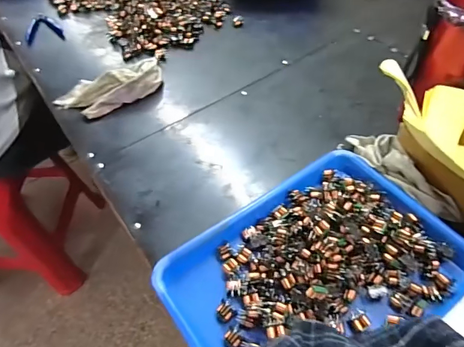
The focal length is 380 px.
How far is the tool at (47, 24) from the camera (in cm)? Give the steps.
Edge pixels: (25, 35), (65, 35)
True span across the view ≈ 8.9 cm
Span in pixels = 65 - 25 = 40 px
Distance = focal length · true span / span in pixels = 380 · 8.9 / 40 = 84.5 cm
